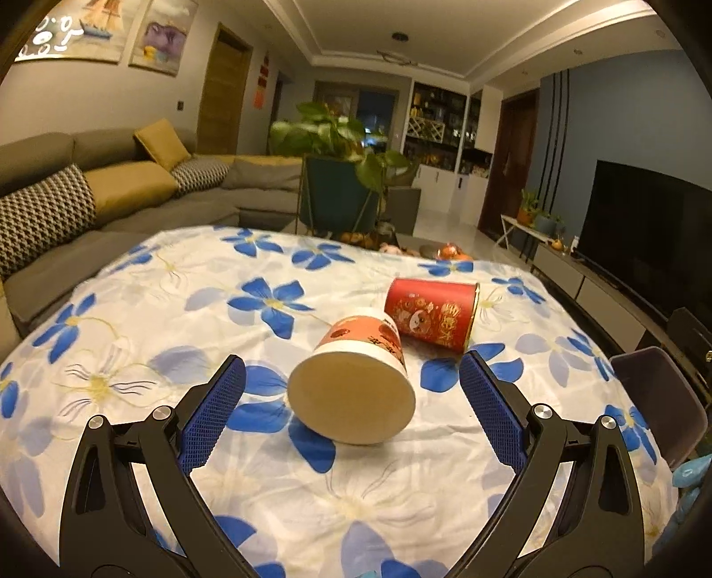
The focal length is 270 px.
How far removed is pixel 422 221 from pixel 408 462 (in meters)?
3.650

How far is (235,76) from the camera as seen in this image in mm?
2238

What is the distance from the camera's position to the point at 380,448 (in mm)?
143

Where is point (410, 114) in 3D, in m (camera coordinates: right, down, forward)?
(0.973, -2.948, 3.949)

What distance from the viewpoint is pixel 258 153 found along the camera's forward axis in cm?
355.5

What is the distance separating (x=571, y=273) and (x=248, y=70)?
3952 millimetres

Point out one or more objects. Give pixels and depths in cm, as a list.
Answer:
- tipped-over white-and-orange cup (356, 383): 12.1 cm

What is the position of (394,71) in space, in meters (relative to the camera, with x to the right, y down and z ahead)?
(0.697, -3.608, 3.502)

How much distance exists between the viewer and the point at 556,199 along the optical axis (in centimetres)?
208.9

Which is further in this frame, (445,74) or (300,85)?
(300,85)

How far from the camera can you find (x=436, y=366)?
20.7 centimetres

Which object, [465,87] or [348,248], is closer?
[348,248]

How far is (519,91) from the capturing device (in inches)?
100.30

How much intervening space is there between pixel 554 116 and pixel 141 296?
11.424 ft

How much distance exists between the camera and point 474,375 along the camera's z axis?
9.1 centimetres

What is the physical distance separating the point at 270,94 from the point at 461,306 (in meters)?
4.423

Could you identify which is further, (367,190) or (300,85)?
(300,85)

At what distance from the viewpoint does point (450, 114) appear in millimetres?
3824
